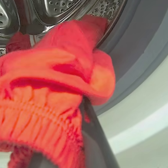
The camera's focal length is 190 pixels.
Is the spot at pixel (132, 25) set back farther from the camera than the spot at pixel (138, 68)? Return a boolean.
False
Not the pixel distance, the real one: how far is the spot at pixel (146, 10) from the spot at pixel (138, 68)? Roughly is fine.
2 inches
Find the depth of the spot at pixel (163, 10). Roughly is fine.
5 inches
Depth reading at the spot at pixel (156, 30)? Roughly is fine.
6 inches
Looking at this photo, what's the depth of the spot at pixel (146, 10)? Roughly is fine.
5 inches
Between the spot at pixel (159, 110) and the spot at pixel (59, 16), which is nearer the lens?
The spot at pixel (159, 110)
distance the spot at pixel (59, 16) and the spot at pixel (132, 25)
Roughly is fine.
14 inches
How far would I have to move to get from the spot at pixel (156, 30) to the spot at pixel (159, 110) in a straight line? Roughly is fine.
4 inches
